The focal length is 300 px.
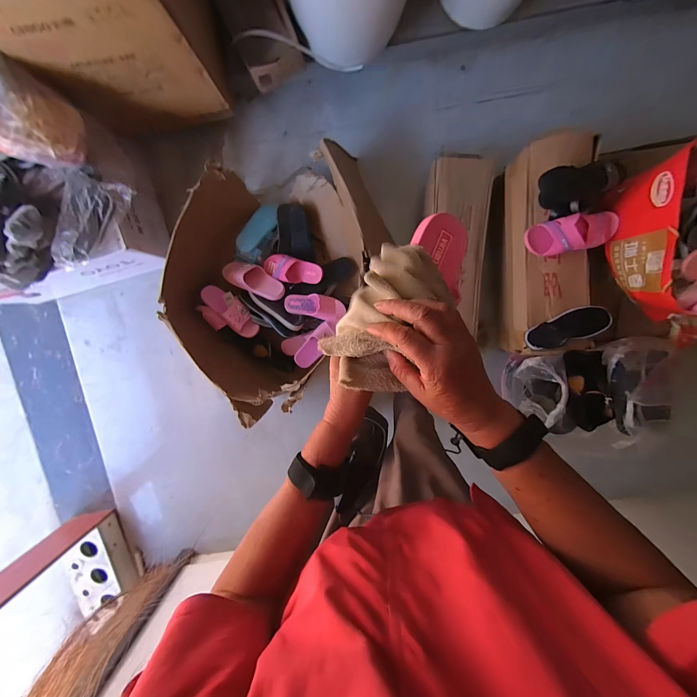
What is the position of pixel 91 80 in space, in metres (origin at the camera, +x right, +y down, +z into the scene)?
(-0.673, -0.701, 0.778)

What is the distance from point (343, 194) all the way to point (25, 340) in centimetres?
140.4

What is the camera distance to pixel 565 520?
26.8cm

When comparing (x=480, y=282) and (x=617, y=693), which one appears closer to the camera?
(x=617, y=693)

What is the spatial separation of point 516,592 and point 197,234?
1.124m

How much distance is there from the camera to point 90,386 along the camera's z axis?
48.54 inches

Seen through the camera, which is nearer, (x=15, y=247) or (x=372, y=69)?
(x=15, y=247)

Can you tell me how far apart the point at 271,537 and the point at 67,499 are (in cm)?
153.9

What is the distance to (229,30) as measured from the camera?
89.8 centimetres

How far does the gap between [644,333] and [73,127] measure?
1816 millimetres

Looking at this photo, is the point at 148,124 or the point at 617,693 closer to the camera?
the point at 617,693

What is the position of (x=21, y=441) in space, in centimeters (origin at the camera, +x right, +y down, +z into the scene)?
(-136.7, 38.9, 124.2)

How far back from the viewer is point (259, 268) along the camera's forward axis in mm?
1090

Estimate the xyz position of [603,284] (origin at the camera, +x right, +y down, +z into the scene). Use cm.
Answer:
(85.6, -21.6, 99.8)

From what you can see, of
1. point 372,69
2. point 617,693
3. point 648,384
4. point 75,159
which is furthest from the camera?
point 372,69

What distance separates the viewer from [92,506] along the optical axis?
1.247m

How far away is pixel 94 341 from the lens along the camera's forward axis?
1.213 metres

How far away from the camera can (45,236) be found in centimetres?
87.9

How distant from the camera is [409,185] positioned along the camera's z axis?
45.69 inches

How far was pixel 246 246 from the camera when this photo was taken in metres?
1.085

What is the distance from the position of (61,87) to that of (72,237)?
37.4 centimetres

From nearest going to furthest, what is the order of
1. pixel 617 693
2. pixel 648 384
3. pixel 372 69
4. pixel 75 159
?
pixel 617 693
pixel 75 159
pixel 648 384
pixel 372 69

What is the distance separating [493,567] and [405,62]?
1381mm
